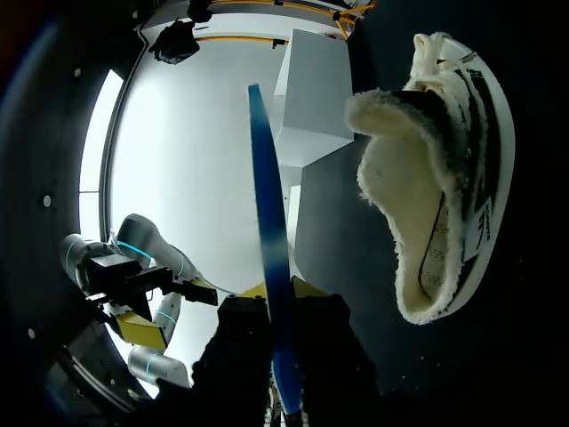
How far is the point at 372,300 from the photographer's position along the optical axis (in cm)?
23.8

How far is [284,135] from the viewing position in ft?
1.12

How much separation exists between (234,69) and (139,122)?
1.03 metres

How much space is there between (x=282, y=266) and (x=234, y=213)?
1445mm

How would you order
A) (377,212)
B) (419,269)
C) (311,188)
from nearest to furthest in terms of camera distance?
1. (419,269)
2. (377,212)
3. (311,188)

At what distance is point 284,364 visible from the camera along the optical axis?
0.07 m

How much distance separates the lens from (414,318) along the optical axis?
11.0 centimetres

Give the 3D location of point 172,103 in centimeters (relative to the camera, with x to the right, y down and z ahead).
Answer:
(-103.4, -98.5, 126.3)

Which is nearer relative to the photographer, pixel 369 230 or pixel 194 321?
pixel 369 230

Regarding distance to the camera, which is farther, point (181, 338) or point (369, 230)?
point (181, 338)

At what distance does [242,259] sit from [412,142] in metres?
1.54

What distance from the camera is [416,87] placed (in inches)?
3.07

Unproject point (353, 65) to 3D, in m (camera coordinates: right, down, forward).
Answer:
(0.150, -0.324, 0.300)

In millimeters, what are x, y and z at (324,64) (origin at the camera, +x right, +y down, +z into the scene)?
(82, -315, 303)

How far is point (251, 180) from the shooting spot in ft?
4.80

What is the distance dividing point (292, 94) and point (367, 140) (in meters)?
0.16

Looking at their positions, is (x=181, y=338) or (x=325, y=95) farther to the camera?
(x=181, y=338)

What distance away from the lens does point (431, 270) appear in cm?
13.2

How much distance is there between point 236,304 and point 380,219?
0.768 feet

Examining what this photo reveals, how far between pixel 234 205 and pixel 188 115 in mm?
914

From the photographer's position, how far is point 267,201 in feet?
0.25

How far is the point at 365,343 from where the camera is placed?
0.733 ft

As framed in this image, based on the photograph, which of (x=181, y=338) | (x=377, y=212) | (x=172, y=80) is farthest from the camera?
(x=181, y=338)
